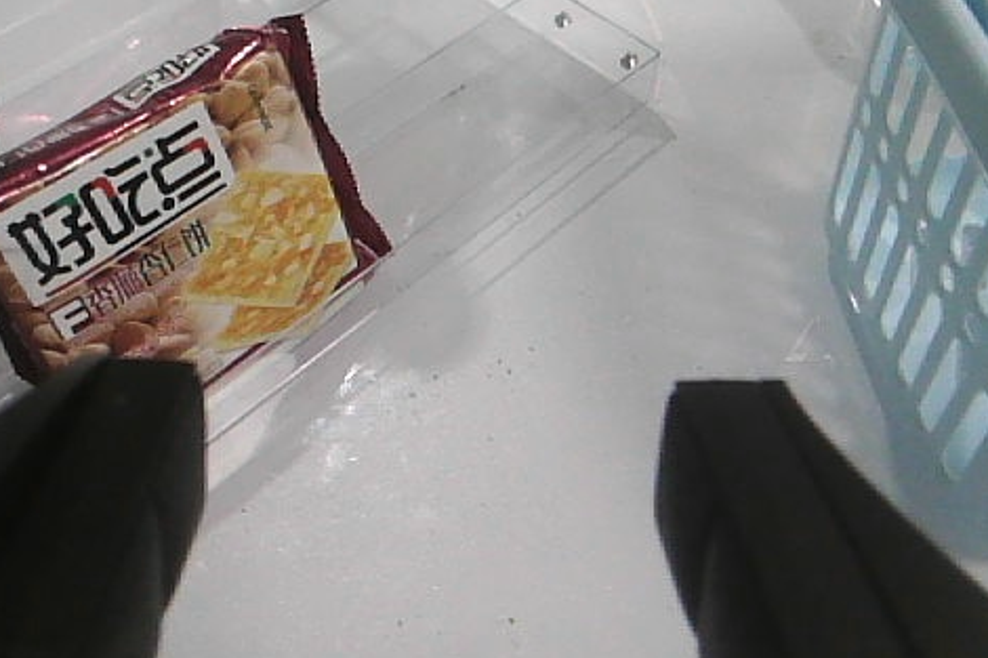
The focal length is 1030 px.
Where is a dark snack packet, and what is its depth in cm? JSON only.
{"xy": [183, 221], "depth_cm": 36.0}
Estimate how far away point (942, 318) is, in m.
0.35
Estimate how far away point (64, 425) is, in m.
0.10
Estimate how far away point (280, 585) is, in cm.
37.1
